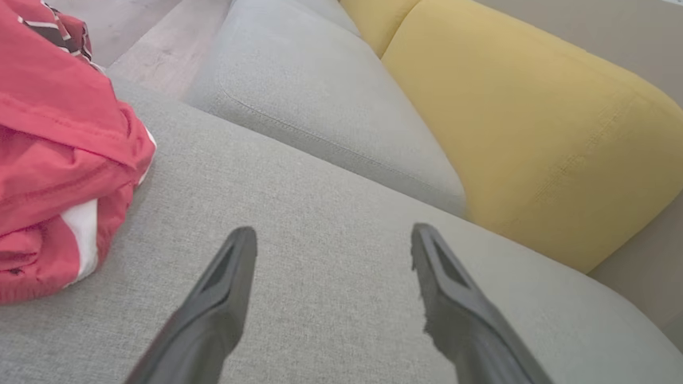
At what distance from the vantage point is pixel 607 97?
2.280 feet

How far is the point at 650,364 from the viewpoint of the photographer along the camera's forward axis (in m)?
0.487

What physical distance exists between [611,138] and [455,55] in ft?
1.864

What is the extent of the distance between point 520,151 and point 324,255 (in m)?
0.611

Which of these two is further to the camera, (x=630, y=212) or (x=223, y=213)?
(x=630, y=212)

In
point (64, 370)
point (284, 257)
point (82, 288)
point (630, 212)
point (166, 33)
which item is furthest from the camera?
point (166, 33)

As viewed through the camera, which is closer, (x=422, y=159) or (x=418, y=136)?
(x=422, y=159)

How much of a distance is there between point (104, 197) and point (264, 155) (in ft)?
0.734

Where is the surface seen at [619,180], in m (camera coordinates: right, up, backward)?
(0.511, 0.021, -0.717)

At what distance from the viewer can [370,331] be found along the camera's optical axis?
0.284 meters

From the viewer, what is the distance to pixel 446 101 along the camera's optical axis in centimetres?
108.9

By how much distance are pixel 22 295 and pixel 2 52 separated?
0.417 ft

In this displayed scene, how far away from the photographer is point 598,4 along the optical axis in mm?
1163

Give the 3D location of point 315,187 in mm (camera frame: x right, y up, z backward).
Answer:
(-27, 5, -416)

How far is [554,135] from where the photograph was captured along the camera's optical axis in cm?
73.7

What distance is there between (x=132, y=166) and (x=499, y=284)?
38.6 centimetres

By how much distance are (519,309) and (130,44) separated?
1472 mm

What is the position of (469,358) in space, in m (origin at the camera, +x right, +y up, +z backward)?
(0.024, -0.032, -0.073)

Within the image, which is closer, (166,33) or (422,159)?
(422,159)

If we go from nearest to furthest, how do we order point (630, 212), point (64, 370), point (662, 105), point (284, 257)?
1. point (64, 370)
2. point (284, 257)
3. point (662, 105)
4. point (630, 212)

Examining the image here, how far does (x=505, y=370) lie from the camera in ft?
0.210

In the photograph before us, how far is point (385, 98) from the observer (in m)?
0.936

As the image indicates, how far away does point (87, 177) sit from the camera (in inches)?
7.63
